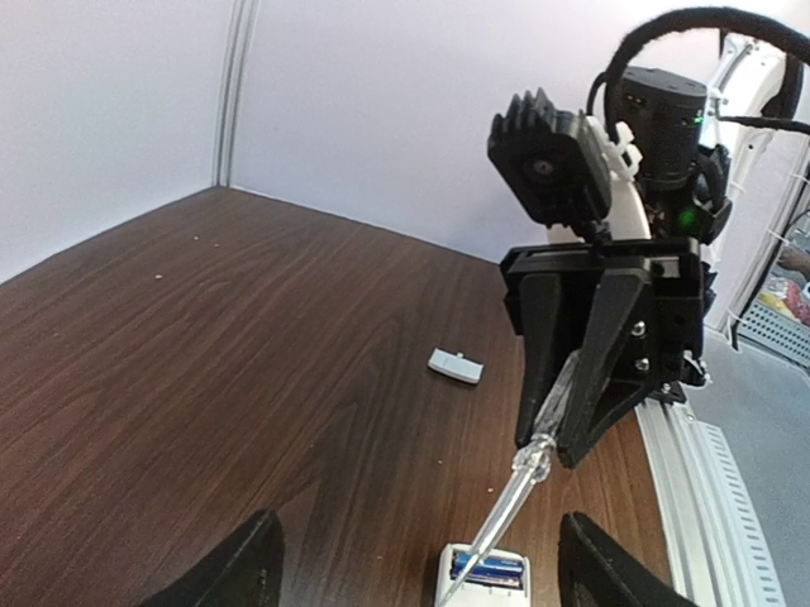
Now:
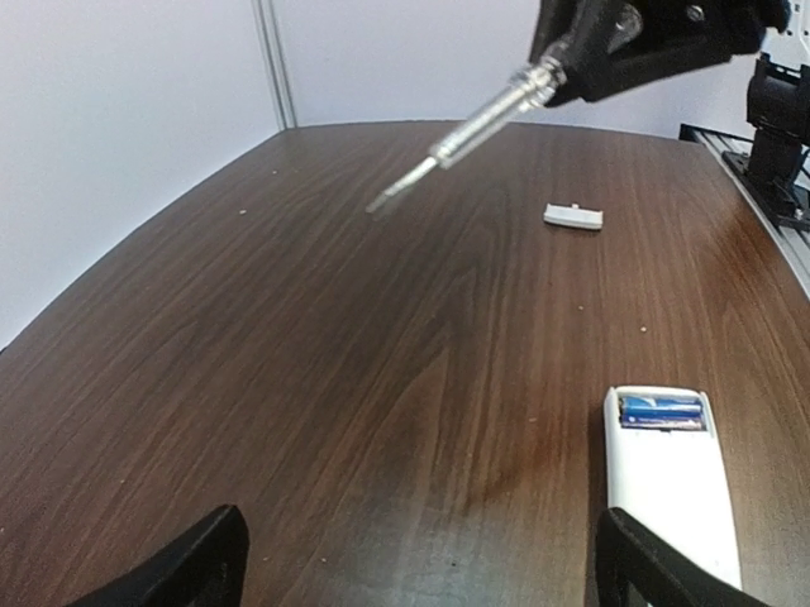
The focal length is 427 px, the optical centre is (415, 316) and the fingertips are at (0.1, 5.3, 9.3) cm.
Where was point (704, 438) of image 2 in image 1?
[518, 596]
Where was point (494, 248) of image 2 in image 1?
[377, 386]
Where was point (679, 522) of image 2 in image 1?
out of view
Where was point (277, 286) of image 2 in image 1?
[179, 376]
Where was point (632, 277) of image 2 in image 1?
[492, 438]
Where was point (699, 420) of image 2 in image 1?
[518, 580]
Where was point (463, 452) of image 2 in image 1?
[319, 575]
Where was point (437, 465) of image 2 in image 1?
[297, 582]
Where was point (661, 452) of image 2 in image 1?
[480, 601]
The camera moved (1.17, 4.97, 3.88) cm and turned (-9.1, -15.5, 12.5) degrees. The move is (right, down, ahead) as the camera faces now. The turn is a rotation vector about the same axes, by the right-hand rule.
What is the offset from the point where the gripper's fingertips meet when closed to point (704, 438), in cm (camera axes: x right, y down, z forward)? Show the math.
In image 1: (518, 596)
Lens distortion: too large to triangulate
Estimated depth ≈ 15.6 cm
Right of the camera ≈ 12.9 cm
Down from the camera ≈ 5.5 cm
From the fingertips = (right, down, depth) - fingertips = (12.9, 5.5, 15.6) - (0.1, 5.3, 9.3) = (12.8, 0.2, 6.3) cm
Between the fingers? no
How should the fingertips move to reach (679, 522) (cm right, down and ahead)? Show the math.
In image 1: out of view, so can't triangulate
Estimated depth ≈ 12.9 cm
Right of the camera ≈ 10.1 cm
Down from the camera ≈ 7.9 cm
From the fingertips = (right, down, depth) - fingertips = (10.1, 7.9, 12.9) - (0.1, 5.3, 9.3) = (10.0, 2.6, 3.6) cm
Between the fingers? no
